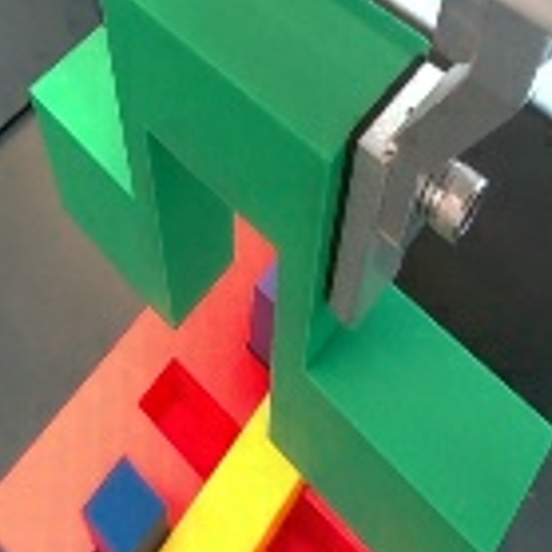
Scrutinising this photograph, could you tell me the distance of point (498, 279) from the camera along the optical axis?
41.2cm

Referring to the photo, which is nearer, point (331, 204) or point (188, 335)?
point (331, 204)

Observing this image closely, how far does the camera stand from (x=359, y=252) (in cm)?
12.2

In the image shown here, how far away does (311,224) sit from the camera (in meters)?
0.120

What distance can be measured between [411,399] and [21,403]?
0.346 metres

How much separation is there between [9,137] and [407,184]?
490 mm

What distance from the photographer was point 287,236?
128 mm

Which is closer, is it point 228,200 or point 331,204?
point 331,204

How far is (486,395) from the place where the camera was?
15.3cm

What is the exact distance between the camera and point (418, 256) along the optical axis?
0.455 meters

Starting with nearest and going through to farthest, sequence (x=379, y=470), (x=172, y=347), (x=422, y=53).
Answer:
(x=422, y=53)
(x=379, y=470)
(x=172, y=347)

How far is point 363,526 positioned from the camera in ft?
0.567

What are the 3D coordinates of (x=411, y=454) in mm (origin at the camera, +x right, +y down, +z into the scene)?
(31, 31, 146)

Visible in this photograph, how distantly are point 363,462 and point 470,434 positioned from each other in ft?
0.083

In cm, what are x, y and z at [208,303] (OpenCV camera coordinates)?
(-4.5, 1.4, 41.0)

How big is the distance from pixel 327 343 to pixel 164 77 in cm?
6.3

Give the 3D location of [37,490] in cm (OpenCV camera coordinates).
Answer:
(-13.8, 9.3, 34.4)

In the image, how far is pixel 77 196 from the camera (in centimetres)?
20.9

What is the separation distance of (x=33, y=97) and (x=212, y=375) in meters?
0.217

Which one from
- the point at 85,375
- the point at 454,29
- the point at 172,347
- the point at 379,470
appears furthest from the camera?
the point at 85,375

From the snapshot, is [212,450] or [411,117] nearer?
[411,117]

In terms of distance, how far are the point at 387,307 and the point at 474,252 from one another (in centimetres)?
27.1

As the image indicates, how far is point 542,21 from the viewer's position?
0.074 metres
